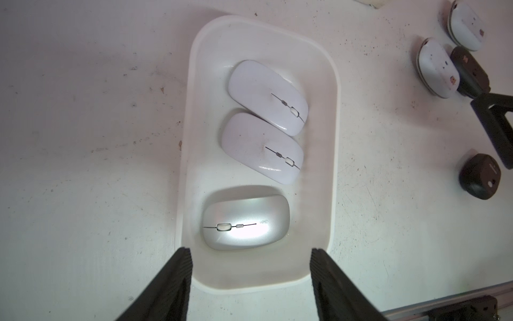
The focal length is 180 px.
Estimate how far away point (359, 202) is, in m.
0.290
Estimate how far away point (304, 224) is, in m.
0.238
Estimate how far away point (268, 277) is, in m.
0.183
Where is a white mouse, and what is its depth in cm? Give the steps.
Location: (259, 88)
Edges: (233, 72), (306, 120)
Size in the image = sqrt((306 - 233)^2 + (120 - 72)^2) = 87 px
Actual size: about 10.9 cm
Distance = focal length * actual size / size in the image = 180 * 10.9 / 87 = 22.6 cm
